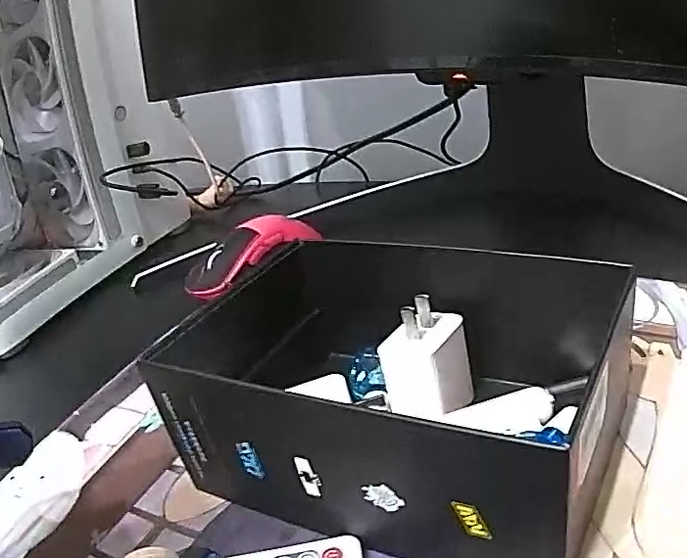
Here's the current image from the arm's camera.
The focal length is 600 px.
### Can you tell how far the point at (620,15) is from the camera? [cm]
29.9 centimetres

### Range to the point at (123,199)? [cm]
55.8 centimetres

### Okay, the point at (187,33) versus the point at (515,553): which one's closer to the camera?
the point at (515,553)

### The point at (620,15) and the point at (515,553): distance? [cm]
29.5 centimetres

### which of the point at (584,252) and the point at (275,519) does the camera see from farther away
the point at (584,252)

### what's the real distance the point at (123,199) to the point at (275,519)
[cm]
41.2 centimetres

